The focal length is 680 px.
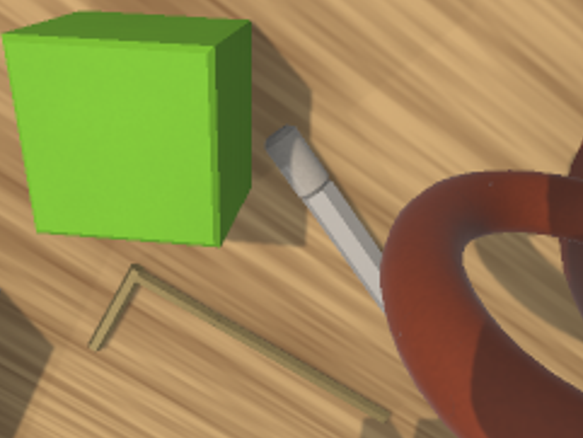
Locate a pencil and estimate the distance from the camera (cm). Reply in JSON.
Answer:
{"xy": [366, 262], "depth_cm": 13.7}

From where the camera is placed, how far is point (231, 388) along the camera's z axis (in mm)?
162

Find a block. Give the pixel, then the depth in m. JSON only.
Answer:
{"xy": [134, 124], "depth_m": 0.106}

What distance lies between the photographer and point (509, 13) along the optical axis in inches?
4.84

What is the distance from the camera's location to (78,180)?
0.362ft

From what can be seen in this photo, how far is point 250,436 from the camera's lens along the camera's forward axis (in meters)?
0.17

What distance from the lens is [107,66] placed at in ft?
0.34

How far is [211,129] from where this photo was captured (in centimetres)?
10.5

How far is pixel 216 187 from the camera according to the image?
10.9 centimetres

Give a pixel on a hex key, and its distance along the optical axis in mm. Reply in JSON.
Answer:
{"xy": [228, 327], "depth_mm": 151}

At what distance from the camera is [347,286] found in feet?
0.48
